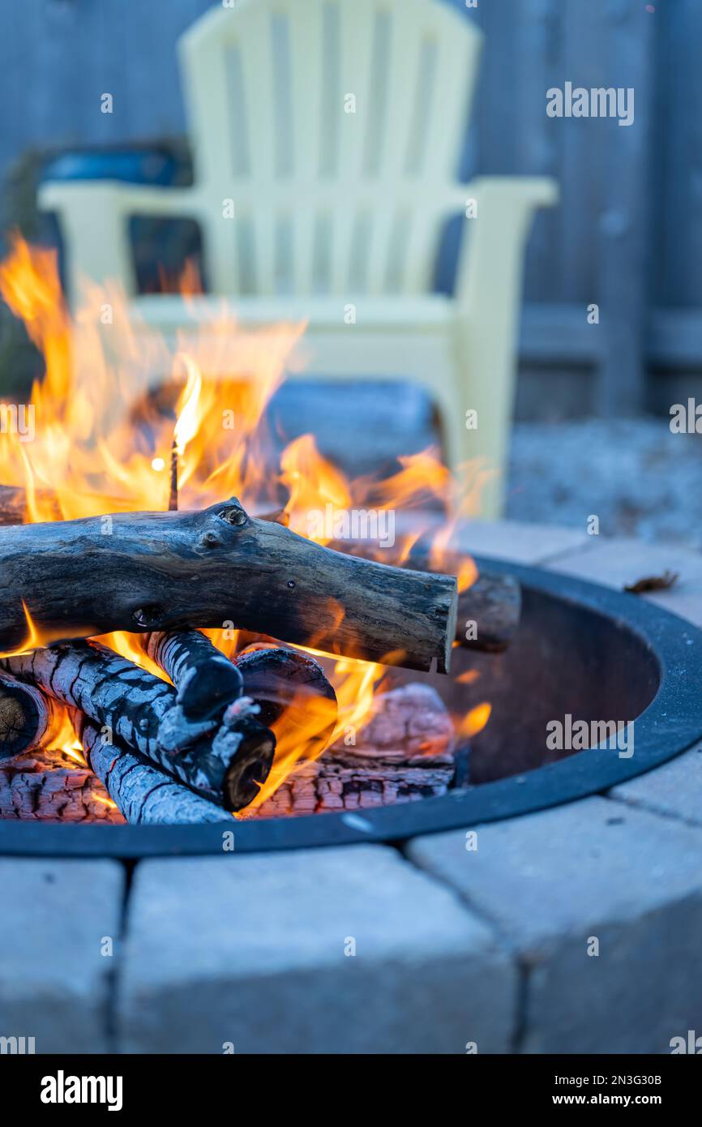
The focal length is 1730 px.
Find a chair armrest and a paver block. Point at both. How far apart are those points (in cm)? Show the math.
Chair armrest: at (104, 225), depth ≈ 279.6 cm
Paver block: at (306, 964), depth ≈ 113.7 cm
Gap in the image plane ≈ 89.1 cm
Depth gap = 279.6 - 113.7 = 165.9 cm
Straight-line distance = √(gap in the image plane² + depth gap²) = √(89.1² + 165.9²) = 188.3 cm
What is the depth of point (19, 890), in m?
1.194
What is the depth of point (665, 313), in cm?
377.9
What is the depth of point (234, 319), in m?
2.712
